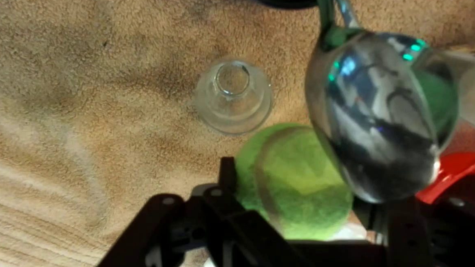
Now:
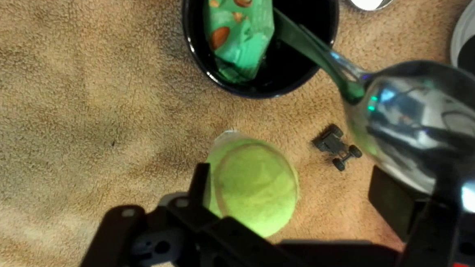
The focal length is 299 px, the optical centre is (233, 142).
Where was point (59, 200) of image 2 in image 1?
[40, 96]
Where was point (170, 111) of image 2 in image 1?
[173, 21]
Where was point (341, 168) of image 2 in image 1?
hidden
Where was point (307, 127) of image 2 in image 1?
hidden
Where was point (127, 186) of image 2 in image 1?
[115, 96]
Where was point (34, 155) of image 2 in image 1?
[17, 40]
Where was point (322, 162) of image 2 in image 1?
hidden
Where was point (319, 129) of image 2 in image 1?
hidden
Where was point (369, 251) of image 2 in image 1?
on the gripper
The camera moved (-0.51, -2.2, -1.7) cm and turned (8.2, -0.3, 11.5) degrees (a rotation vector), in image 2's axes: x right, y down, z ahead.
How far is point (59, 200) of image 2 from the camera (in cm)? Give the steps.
Match in image 1: (40, 96)
Lens distortion: small
Corrected for the turn = (40, 96) rotated by (-8.2, 0.3, -11.5) degrees = (42, 178)
Parallax in y = 178 − 200 = -22 px
Pixels from centre = 178 − 142 = 36 px
Depth = (focal length × move down − pixels from centre × move ahead) ÷ parallax = (299 × (-2.2) − 36 × (-1.7)) ÷ (-22) = (-657.8 − (-61.2)) ÷ (-22) = -596.6 ÷ (-22) = 27.1 cm
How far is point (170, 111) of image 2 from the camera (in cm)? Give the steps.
Match in image 1: (173, 21)
Lens distortion: small
Corrected for the turn = (173, 21) rotated by (-8.2, 0.3, -11.5) degrees = (159, 82)
Parallax in y = 82 − 111 = -29 px
Pixels from centre = 82 − 142 = -60 px
Depth = (focal length × move down − pixels from centre × move ahead) ÷ parallax = (299 × (-2.2) − (-60) × (-1.7)) ÷ (-29) = (-657.8 − 102) ÷ (-29) = -759.8 ÷ (-29) = 26.2 cm
